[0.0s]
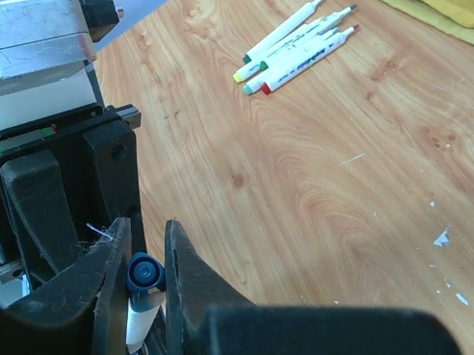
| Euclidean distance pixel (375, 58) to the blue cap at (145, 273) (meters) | 0.35 |
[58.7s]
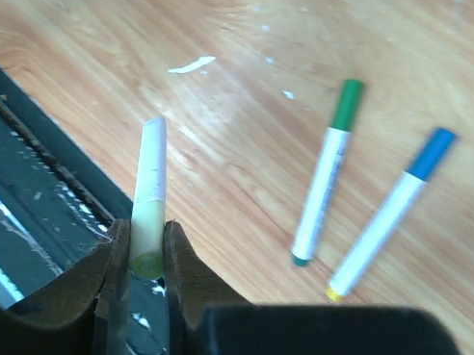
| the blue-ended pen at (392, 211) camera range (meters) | 0.27 |
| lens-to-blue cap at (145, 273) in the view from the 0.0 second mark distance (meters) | 0.12 |
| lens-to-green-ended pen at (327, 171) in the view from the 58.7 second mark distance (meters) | 0.27 |
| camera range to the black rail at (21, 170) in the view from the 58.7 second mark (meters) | 0.35 |
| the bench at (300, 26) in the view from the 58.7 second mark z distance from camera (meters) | 0.27 |
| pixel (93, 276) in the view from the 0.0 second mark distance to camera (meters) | 0.09 |
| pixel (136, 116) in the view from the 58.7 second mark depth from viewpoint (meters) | 0.31 |
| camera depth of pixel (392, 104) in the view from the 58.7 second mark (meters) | 0.27 |
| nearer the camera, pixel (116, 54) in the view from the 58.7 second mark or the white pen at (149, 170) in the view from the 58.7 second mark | white pen at (149, 170) in the view from the 58.7 second mark |
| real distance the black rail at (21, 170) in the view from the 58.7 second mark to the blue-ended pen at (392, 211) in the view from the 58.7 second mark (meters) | 0.29 |
